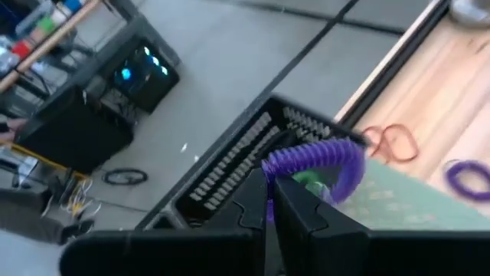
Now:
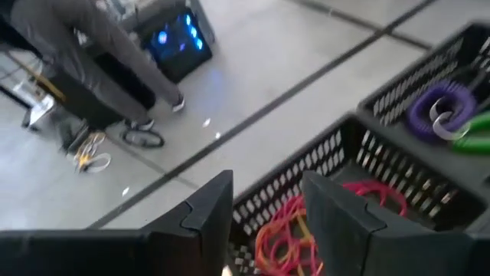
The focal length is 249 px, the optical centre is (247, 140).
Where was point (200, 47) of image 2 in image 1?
[165, 74]
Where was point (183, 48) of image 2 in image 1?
[148, 79]
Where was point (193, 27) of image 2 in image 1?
[153, 56]
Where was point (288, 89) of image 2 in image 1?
[254, 97]
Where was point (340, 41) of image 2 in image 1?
[296, 38]
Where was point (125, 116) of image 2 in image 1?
[104, 159]
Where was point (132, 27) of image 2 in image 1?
[94, 71]
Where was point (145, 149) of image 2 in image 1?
[130, 187]
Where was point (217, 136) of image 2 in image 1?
[196, 159]
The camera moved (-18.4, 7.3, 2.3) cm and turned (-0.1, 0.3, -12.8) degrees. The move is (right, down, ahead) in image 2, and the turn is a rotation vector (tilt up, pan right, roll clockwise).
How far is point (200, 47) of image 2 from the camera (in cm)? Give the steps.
Same point in image 1: (165, 74)
Lens distortion: small
Corrected for the turn = (165, 74) rotated by (0.1, -0.3, 12.8) degrees = (180, 57)
Shift in x = 180 - 200 = -20 px
Pixels from centre = 180 - 247 = -67 px
Depth = (focal length · move right - pixels from centre · move ahead) / shift = (249 · (-18.4) - (-67) · 2.3) / (-20) = (-4581.6 - (-154.1)) / (-20) = -4427.5 / (-20) = 221.4 cm
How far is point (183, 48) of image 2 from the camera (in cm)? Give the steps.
Same point in image 1: (148, 79)
Lens distortion: small
Corrected for the turn = (148, 79) rotated by (0.1, -0.3, 12.8) degrees = (163, 58)
Shift in x = 163 - 183 = -20 px
Pixels from centre = 163 - 247 = -84 px
Depth = (focal length · move right - pixels from centre · move ahead) / shift = (249 · (-18.4) - (-84) · 2.3) / (-20) = (-4581.6 - (-193.2)) / (-20) = -4388.4 / (-20) = 219.4 cm
